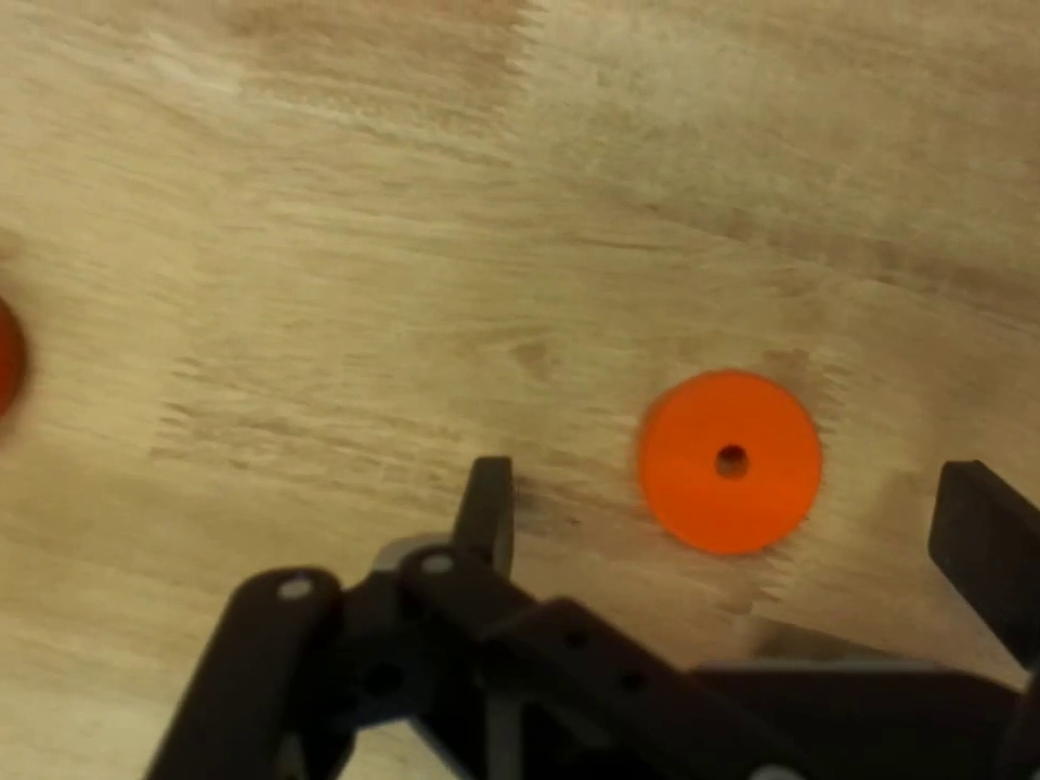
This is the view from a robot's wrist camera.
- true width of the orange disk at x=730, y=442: 37 millimetres
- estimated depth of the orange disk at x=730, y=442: 160 millimetres
